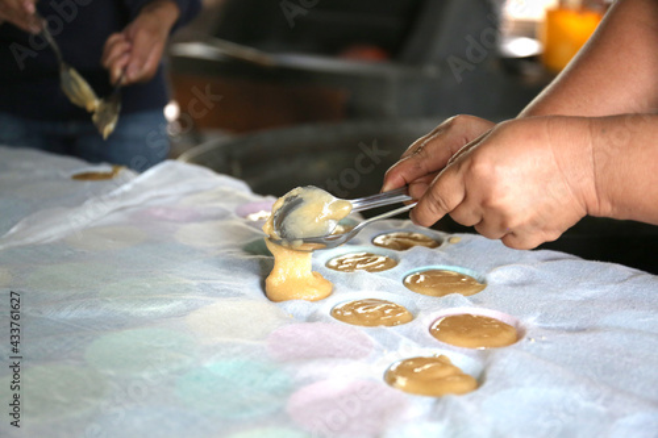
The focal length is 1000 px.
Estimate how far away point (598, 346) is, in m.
0.848
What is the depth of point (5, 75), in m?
1.367
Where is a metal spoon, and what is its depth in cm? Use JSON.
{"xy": [337, 237], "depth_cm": 95.4}
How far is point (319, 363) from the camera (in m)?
0.821
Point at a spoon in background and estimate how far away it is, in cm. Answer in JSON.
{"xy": [70, 76], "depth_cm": 130.8}
